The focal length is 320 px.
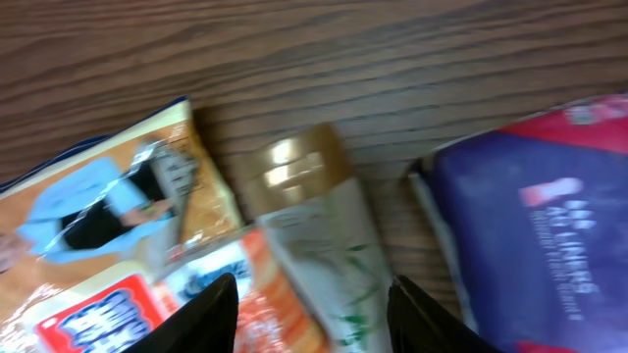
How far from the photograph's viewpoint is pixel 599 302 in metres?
0.102

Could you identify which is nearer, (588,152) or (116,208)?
(588,152)

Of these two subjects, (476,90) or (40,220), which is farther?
(476,90)

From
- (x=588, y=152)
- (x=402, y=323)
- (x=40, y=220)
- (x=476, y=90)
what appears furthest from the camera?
(x=476, y=90)

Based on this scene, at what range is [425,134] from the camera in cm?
16.4

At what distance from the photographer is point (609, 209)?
0.101 m

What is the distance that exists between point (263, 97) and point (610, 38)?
0.173m

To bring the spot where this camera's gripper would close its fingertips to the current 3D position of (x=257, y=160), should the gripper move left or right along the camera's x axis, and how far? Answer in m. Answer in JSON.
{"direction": "left", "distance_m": 0.021}

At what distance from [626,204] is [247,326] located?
0.482ft

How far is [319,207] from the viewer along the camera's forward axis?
0.120 metres

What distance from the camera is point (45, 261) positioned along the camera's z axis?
132 millimetres

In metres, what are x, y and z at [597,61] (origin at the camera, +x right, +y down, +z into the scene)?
(0.139, -0.055, 0.153)

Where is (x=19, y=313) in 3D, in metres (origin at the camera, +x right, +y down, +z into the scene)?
(-0.120, 0.057, 0.130)

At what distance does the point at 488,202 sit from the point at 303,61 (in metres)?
0.115

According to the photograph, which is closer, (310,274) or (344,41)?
(310,274)

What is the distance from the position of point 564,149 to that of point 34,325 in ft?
0.702

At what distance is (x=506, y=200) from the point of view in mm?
108

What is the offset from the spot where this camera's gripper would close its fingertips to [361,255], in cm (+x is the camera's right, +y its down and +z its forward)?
(2.0, -0.4, 2.7)

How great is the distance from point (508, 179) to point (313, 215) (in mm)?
69

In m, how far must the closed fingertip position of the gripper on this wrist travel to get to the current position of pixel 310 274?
0.027

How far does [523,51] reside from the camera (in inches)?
6.19

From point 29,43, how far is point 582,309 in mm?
303

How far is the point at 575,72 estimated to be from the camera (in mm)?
154

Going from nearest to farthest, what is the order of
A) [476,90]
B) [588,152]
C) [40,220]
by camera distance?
[588,152] → [40,220] → [476,90]

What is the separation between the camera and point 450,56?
16.2 centimetres

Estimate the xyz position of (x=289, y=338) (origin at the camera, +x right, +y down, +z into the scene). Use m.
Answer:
(-0.010, 0.074, 0.143)

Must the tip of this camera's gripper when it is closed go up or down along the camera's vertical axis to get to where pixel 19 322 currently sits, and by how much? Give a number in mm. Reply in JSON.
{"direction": "down", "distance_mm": 26}
